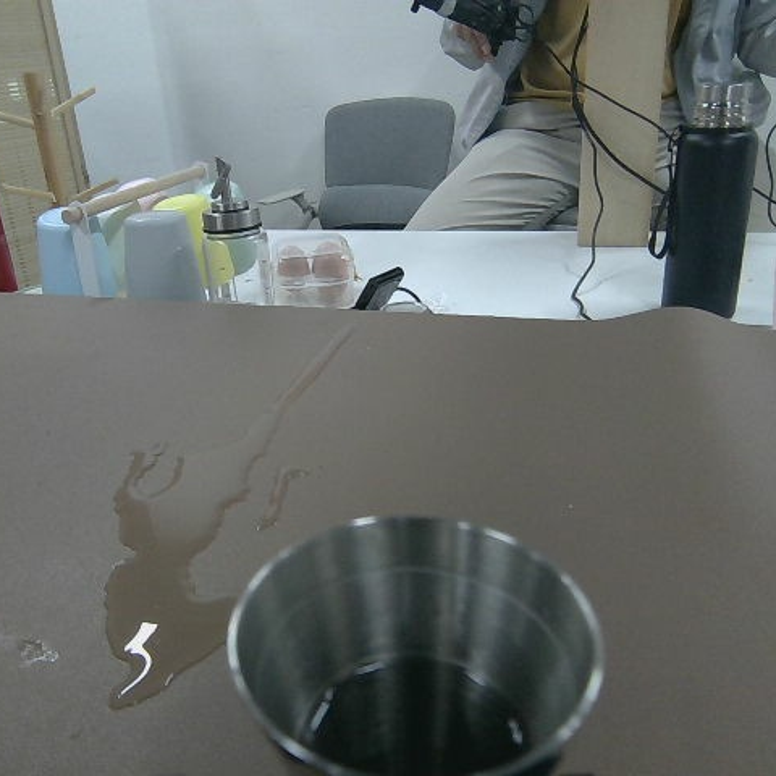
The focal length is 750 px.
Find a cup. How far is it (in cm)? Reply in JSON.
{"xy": [403, 645], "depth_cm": 19.1}
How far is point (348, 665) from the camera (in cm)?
18.8
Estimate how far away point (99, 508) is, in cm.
34.7
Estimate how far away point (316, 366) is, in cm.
48.0
